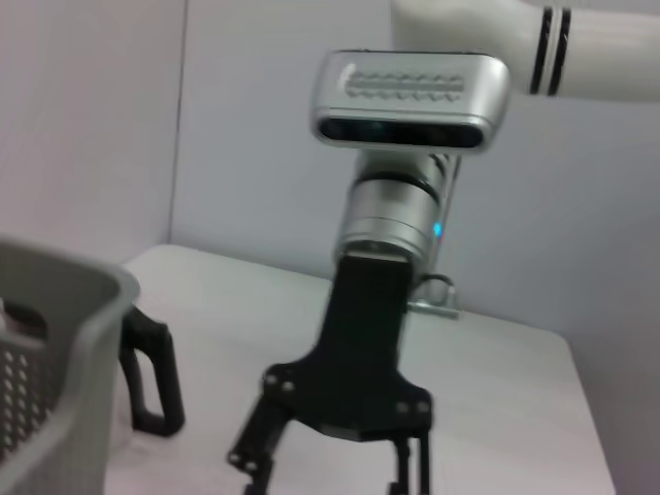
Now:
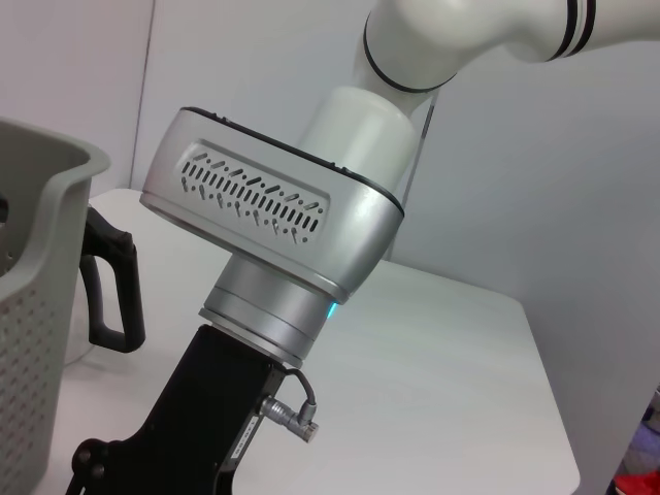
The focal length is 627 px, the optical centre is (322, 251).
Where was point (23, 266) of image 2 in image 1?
[59, 417]
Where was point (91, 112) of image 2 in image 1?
[127, 178]
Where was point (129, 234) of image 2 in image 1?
[165, 325]
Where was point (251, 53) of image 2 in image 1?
[278, 105]
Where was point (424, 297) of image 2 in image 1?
[464, 341]
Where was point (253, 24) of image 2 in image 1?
[278, 77]
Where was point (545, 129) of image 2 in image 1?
[579, 163]
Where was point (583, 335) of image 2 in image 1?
[632, 369]
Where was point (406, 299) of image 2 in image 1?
[446, 345]
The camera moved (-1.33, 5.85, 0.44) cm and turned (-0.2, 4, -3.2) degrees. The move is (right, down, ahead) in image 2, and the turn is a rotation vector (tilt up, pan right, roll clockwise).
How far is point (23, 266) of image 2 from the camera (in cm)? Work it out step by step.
Match in image 1: (59, 417)
Lens distortion: small
With the camera's turn undone = (59, 417) rotated by (0.2, -4, 3.2) degrees = (-3, 403)
Parallax in y = 403 - 266 = 137 px
Pixels from centre = 403 - 251 = 152 px
Depth = (focal length * move down - pixels from centre * move ahead) / parallax = (627 * 5.85 - 152 * 0.44) / 137 = (3667.95 - 66.88) / 137 = 3601.07 / 137 = 26.3 cm
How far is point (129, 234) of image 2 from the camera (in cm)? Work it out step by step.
Match in image 1: (165, 325)
Lens distortion: small
With the camera's turn undone = (165, 325) rotated by (0.2, -4, 3.2) degrees = (114, 314)
Parallax in y = 314 - 234 = 80 px
Pixels from centre = 314 - 251 = 63 px
Depth = (focal length * move down - pixels from centre * move ahead) / parallax = (627 * 5.85 - 63 * 0.44) / 80 = (3667.95 - 27.72) / 80 = 3640.23 / 80 = 45.5 cm
